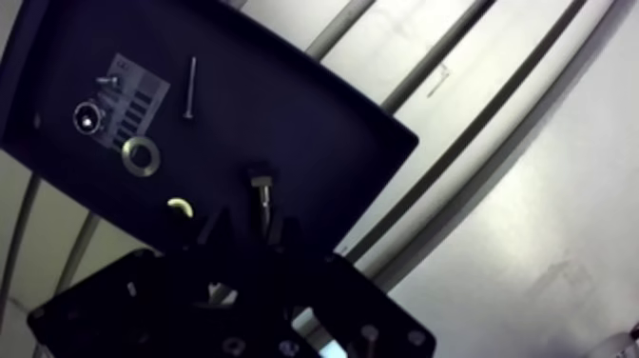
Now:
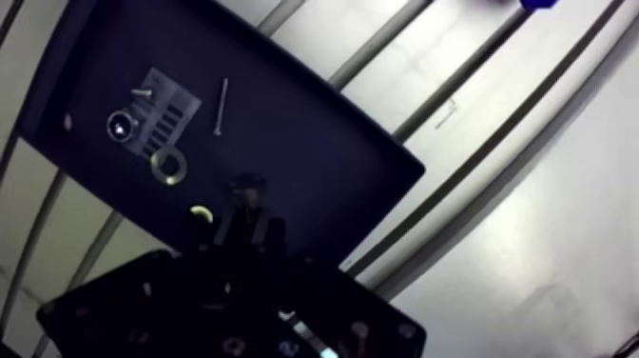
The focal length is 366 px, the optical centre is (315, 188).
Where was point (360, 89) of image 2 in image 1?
[342, 57]
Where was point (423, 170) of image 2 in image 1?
[417, 142]
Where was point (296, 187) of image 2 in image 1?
[278, 169]
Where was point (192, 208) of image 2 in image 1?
[169, 202]
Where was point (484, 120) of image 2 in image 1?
[480, 85]
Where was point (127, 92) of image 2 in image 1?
[92, 82]
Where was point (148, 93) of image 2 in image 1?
[114, 80]
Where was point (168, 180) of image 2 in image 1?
[142, 172]
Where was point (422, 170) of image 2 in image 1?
[416, 143]
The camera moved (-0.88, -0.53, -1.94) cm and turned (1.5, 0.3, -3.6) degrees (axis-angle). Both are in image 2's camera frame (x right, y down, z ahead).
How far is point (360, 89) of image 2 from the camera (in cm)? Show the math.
Same point in image 1: (342, 57)
Lens distortion: too large to triangulate
Depth ≈ 20.2 cm
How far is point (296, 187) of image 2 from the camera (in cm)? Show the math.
Same point in image 1: (278, 169)
Lens distortion: small
With the camera's turn undone = (278, 169) rotated by (-1.5, -0.3, 3.6) degrees = (277, 176)
Disparity in x = 277 − 296 = -19 px
Pixels from centre = 277 − 315 = -38 px
Depth = (focal length × move right − pixels from centre × move ahead) ÷ disparity = (366 × (-0.88) − (-38) × (-1.94)) ÷ (-19) = (-322.08 − 73.72) ÷ (-19) = -395.8 ÷ (-19) = 20.8 cm
